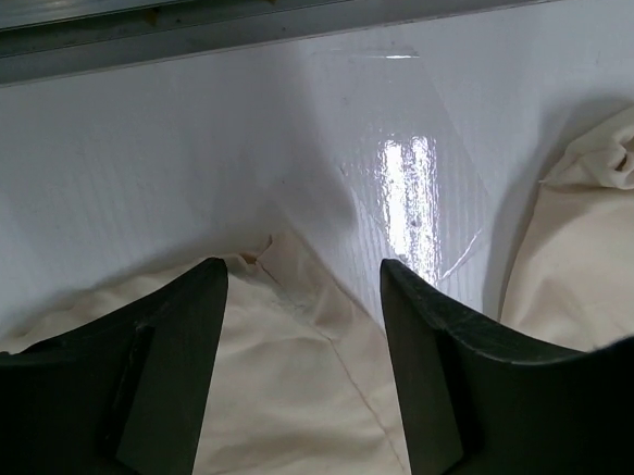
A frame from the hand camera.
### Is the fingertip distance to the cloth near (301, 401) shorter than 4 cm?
no

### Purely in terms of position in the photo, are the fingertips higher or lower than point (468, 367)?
higher

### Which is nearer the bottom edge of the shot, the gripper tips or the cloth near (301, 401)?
the cloth near (301, 401)

